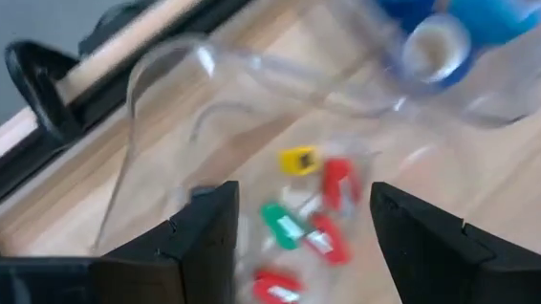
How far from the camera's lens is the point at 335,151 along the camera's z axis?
0.25m

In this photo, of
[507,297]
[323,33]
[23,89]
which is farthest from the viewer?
[323,33]

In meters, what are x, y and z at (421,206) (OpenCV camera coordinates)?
(0.042, 0.015, 0.084)

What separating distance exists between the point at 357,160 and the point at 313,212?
5.5 centimetres

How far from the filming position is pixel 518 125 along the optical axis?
0.821 feet

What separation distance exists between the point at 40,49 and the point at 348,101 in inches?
8.94

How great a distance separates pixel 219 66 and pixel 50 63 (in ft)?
0.39

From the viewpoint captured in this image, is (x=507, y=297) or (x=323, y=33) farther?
(x=323, y=33)

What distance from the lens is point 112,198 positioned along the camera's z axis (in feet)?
0.81

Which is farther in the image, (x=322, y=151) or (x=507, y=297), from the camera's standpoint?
(x=322, y=151)

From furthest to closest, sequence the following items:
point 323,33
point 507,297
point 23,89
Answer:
point 323,33 > point 23,89 > point 507,297

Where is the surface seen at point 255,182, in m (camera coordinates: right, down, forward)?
(-0.012, 0.024, 0.248)

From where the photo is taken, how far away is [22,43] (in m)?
0.21

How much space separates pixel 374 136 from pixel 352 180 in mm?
40

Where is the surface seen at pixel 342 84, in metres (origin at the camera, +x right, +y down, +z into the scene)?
(0.058, -0.054, 0.247)

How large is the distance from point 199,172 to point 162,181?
29 mm

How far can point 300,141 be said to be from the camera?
0.25 m

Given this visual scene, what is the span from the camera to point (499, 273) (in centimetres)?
5.2

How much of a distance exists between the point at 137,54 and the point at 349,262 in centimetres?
23.1

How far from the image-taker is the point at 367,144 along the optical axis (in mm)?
249

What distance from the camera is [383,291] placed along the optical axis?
0.25 metres

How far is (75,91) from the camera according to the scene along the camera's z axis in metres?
0.22

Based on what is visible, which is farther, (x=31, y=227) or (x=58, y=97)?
(x=31, y=227)
